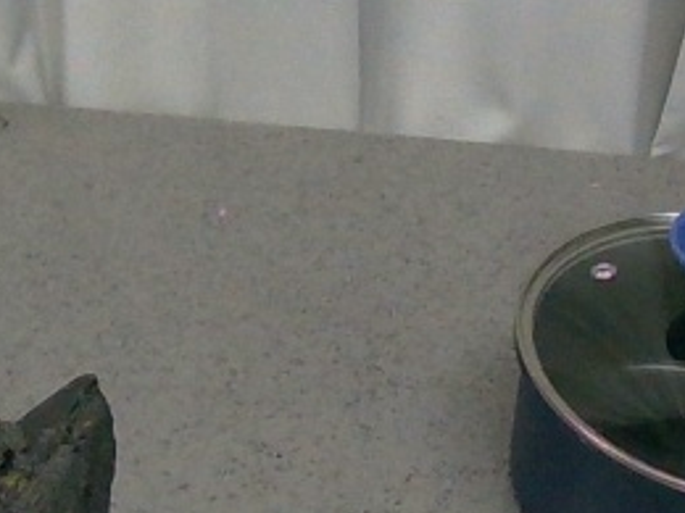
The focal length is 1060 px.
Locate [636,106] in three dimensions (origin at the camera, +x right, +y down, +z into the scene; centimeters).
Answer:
(19.6, -10.0, 68.4)

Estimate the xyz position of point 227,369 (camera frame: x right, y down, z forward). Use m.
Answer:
(-0.055, 0.056, 0.530)

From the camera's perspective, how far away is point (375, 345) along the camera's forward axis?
545 mm

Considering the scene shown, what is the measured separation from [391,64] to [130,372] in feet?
0.954

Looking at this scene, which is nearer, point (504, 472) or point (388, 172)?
point (504, 472)

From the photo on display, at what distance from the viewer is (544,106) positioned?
27.30 inches

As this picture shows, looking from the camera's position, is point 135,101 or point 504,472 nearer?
point 504,472

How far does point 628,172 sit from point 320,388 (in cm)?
28.9

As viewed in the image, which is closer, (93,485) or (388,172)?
(93,485)

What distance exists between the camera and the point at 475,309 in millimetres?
570

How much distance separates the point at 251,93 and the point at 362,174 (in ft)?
0.333

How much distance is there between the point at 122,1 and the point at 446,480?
40.1 cm

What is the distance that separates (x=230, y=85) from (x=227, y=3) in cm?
6.0

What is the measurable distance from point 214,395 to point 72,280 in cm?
12.8

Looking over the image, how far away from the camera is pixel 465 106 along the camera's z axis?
27.99 inches

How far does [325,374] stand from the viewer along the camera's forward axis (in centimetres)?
52.6

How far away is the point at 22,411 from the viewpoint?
50.8cm

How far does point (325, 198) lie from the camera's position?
0.658m

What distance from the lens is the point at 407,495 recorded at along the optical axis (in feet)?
1.512

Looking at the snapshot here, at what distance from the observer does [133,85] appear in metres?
0.736

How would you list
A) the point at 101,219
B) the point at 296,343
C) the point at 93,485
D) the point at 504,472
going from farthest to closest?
the point at 101,219 > the point at 296,343 > the point at 504,472 > the point at 93,485

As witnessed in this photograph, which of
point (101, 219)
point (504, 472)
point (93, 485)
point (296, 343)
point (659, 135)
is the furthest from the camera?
point (659, 135)

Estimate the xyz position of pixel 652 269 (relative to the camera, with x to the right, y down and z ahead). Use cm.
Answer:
(13.5, 0.6, 44.9)
